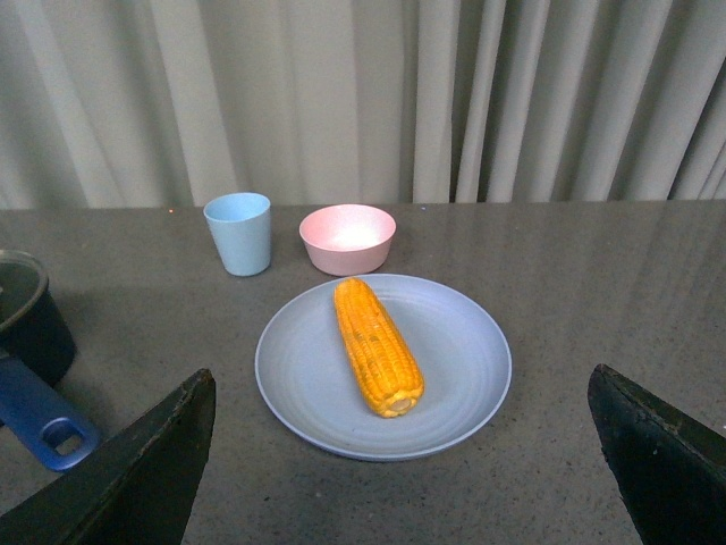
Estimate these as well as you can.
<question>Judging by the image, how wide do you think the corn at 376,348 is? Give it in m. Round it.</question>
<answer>0.05 m</answer>
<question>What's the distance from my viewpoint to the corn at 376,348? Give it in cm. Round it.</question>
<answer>37 cm</answer>
